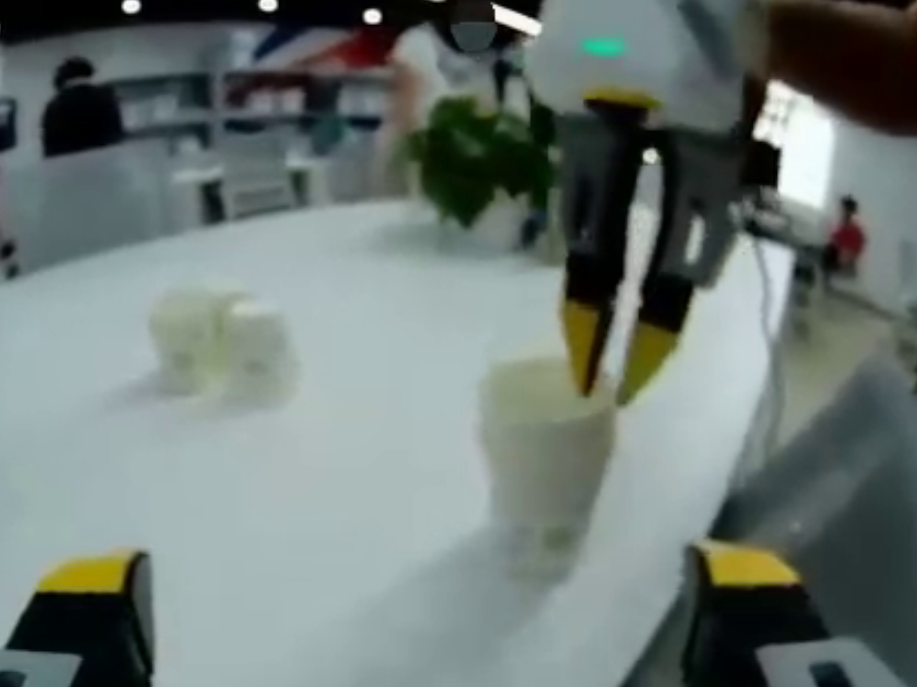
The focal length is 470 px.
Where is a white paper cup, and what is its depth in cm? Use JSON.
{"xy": [257, 336], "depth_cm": 38.2}
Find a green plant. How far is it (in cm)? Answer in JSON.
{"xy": [473, 153], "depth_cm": 73.6}
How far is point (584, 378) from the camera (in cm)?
20.8
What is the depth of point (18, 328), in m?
0.56
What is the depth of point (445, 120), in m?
0.77
